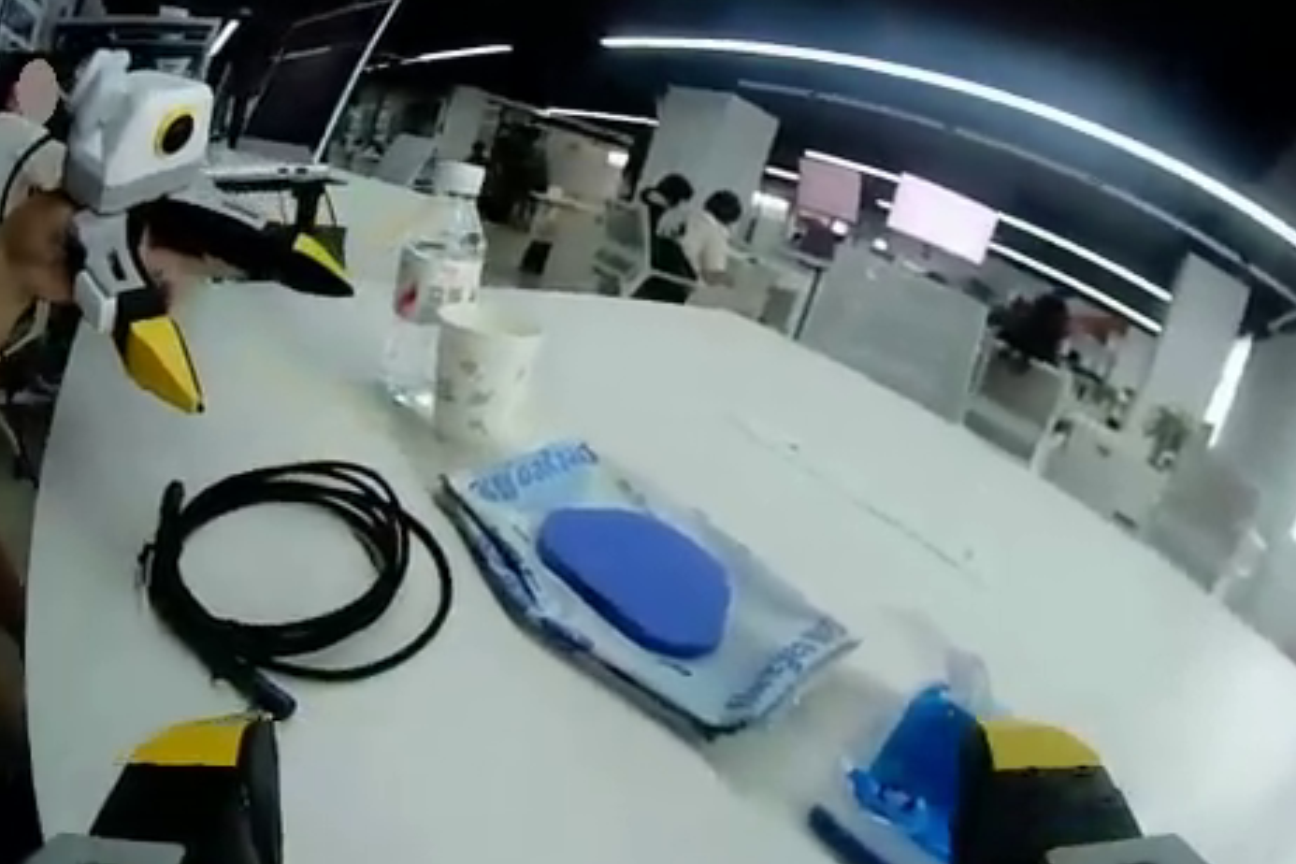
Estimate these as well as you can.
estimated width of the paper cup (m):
0.059
